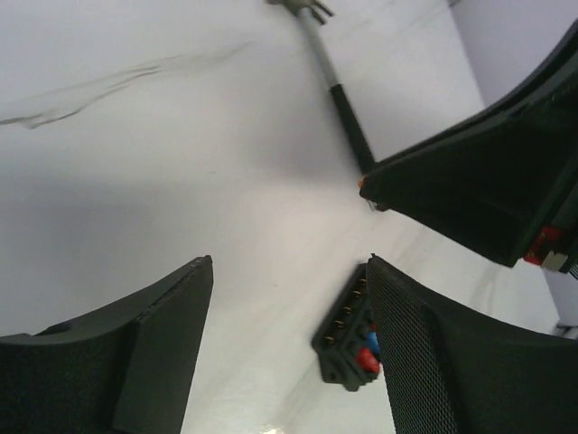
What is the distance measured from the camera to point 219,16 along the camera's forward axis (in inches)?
11.64

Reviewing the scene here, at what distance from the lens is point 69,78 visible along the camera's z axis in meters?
0.21

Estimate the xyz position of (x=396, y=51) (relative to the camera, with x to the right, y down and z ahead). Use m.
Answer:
(0.150, -0.233, 0.492)

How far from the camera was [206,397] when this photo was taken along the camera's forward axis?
202 mm

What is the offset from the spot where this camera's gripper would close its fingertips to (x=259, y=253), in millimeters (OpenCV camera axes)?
(-15, 7, 103)

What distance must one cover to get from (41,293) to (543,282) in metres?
0.70

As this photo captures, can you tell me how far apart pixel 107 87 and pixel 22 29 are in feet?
0.16

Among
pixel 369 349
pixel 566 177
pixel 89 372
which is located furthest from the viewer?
pixel 369 349

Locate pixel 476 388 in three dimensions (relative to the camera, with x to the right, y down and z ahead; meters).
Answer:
(0.034, 0.030, 0.063)

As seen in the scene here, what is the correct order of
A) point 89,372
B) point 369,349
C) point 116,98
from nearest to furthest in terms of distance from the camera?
point 89,372 → point 116,98 → point 369,349

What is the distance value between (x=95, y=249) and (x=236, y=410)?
0.12 meters

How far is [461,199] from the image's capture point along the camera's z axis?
0.537 ft

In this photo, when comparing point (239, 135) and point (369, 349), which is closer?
point (369, 349)

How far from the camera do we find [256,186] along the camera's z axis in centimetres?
26.8

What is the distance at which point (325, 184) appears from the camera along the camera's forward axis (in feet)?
1.04

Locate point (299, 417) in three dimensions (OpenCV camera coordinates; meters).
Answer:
(0.007, 0.133, 0.235)

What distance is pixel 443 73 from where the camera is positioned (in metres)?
0.58

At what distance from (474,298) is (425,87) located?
0.31 m

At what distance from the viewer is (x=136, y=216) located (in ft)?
0.68

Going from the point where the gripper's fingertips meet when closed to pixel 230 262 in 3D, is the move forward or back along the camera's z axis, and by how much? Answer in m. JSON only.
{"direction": "forward", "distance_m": 0.087}

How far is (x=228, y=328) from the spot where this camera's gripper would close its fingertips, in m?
0.09

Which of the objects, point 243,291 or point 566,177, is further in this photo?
point 243,291

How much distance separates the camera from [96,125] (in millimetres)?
208

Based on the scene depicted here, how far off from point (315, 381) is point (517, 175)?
0.19 meters

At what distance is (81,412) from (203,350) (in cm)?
15.1

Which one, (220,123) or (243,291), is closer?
(243,291)

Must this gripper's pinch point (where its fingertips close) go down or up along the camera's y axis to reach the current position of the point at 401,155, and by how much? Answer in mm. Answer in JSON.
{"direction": "up", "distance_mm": 52}
